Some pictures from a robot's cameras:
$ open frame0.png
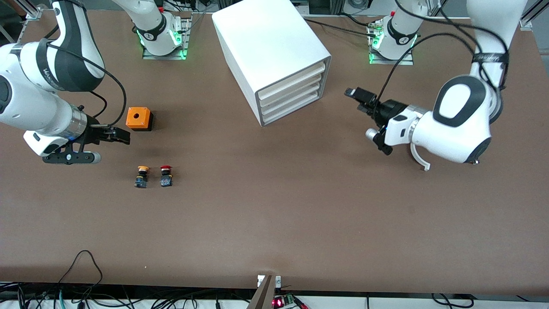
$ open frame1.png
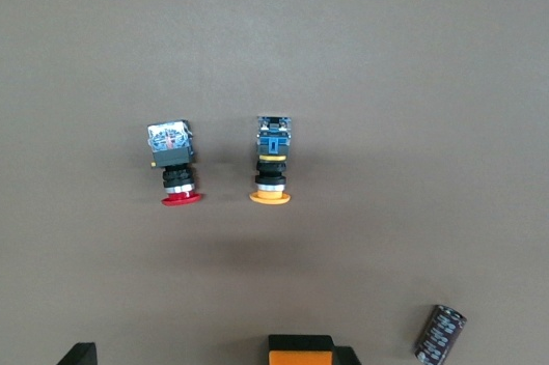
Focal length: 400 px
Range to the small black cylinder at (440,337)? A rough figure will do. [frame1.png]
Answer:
The camera is 0.42 m from the small black cylinder at (440,337).
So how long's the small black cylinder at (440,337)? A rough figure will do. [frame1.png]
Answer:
Around 0.07 m long.
